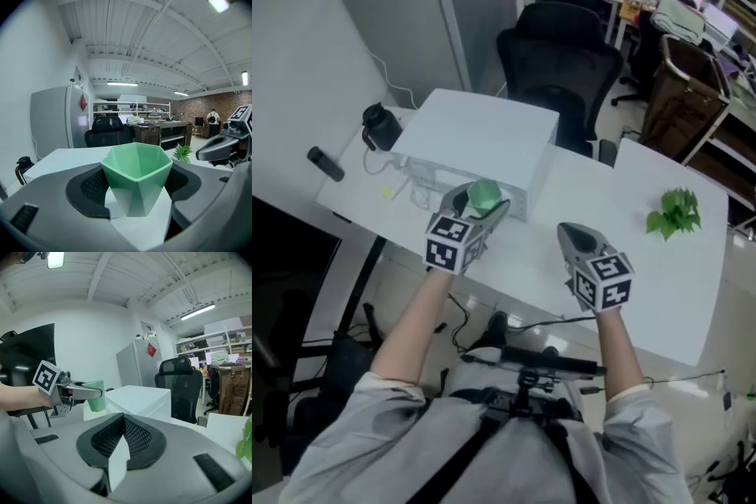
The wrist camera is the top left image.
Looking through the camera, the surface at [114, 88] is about 12ft away.
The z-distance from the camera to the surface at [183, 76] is 6ft.
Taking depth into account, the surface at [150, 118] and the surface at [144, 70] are 7ft apart.
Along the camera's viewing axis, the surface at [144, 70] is 7ft out.
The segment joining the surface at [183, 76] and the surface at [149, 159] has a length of 11ft.
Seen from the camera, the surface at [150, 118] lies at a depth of 11ft.
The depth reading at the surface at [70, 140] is 2ft.
